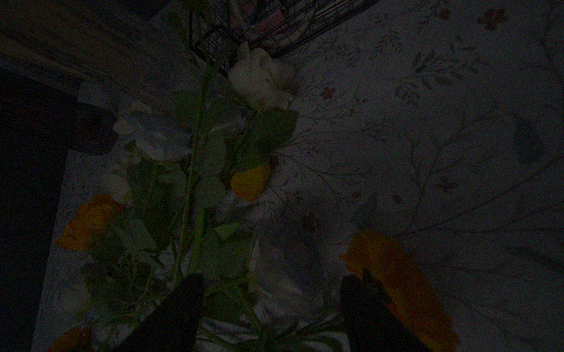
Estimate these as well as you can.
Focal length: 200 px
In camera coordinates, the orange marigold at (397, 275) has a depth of 0.12 m.
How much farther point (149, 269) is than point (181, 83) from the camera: 0.08 m.
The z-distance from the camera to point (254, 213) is 0.23 m.
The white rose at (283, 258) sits 0.15 m from the camera.
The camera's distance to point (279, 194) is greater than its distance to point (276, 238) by 0.06 m.
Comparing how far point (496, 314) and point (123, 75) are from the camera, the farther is point (123, 75).
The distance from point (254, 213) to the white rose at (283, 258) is 0.09 m.
